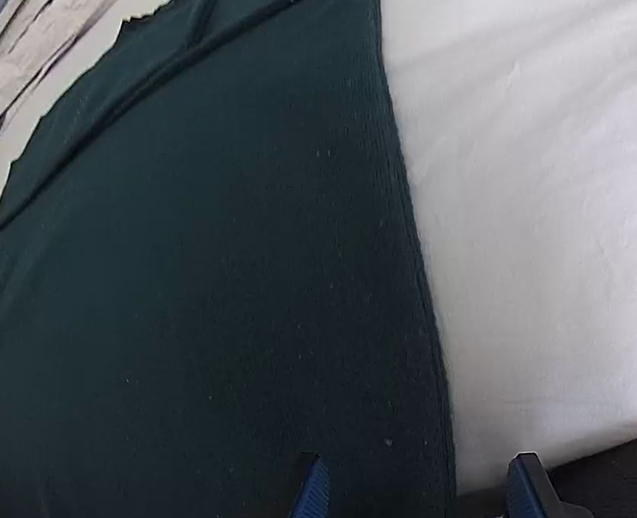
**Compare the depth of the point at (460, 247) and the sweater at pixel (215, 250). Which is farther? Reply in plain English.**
The sweater at pixel (215, 250) sits farther back.

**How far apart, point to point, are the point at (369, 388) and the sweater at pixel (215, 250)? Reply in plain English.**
I'd say 9.4 centimeters.

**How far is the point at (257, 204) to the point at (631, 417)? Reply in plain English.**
It comes to 15.5 centimeters.

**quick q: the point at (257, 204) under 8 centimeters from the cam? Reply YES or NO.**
NO.

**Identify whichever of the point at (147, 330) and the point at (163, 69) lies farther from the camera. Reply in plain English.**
The point at (163, 69), I'd say.

